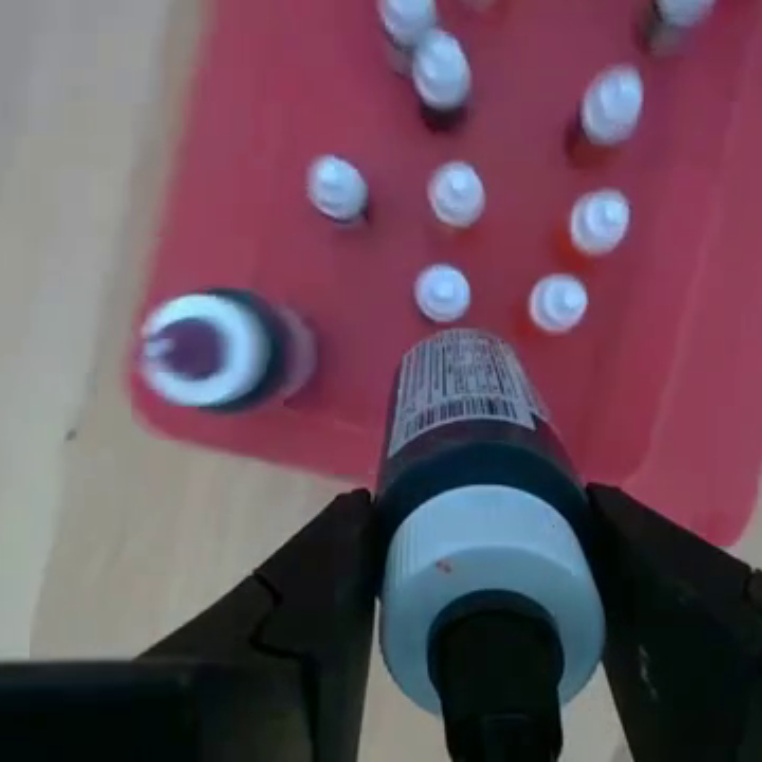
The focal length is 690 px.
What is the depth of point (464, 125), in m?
0.263
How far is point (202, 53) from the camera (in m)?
0.263
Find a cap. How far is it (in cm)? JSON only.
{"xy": [610, 104], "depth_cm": 22.1}
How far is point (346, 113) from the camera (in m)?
0.264
